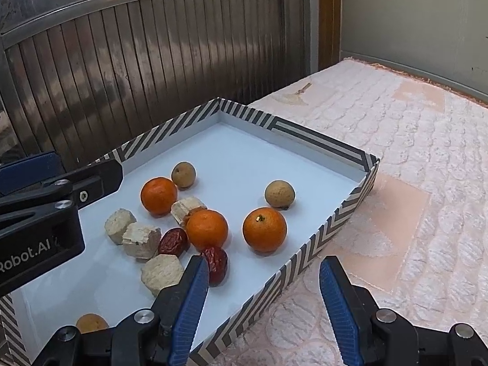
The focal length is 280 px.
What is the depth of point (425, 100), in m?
0.422
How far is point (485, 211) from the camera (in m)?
0.220
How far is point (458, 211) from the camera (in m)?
0.223
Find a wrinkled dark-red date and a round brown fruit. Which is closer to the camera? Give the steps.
Wrinkled dark-red date: at (174, 242), depth ~ 19.7 cm
Round brown fruit: at (278, 193), depth ~ 22.5 cm
Depths: 19.7 < 22.5
Answer: wrinkled dark-red date
